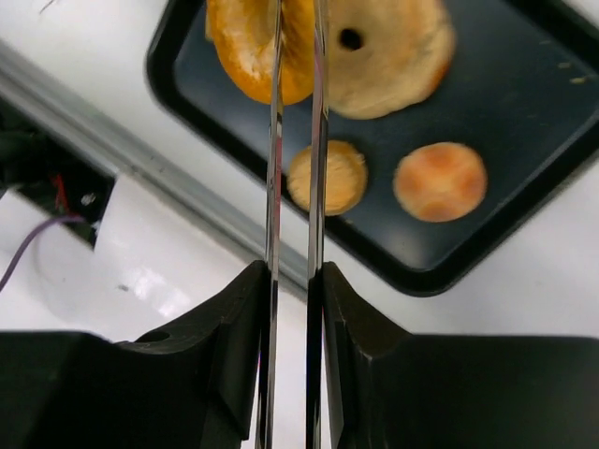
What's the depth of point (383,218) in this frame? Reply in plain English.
34.3 cm.

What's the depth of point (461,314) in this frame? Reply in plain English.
35.8 cm.

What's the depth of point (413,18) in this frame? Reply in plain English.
23.9 cm.

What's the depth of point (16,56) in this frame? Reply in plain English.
38.8 cm.

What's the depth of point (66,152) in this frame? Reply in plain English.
40.7 cm.

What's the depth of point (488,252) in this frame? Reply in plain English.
30.5 cm.

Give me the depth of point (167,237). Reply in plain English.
About 41.6 cm from the camera.

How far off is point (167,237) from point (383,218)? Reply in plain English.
It comes to 24.2 cm.

